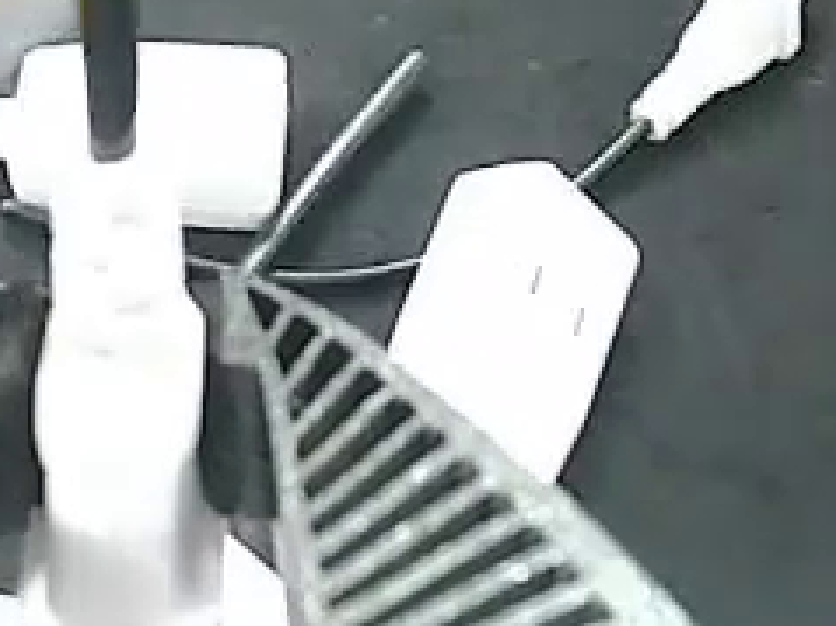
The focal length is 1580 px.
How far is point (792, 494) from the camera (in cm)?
25.8
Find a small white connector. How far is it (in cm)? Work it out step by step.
Position in the image: (743, 26)
Edges: (699, 11), (779, 61)
Size in pixels = sqrt((779 - 699)^2 + (61 - 11)^2) = 94 px
True size ≈ 1.8 cm
Distance from the camera = focal length * true size / size in pixels = 1580 * 1.8 / 94 = 30.3 cm
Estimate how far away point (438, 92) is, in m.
0.306
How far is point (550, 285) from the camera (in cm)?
25.8
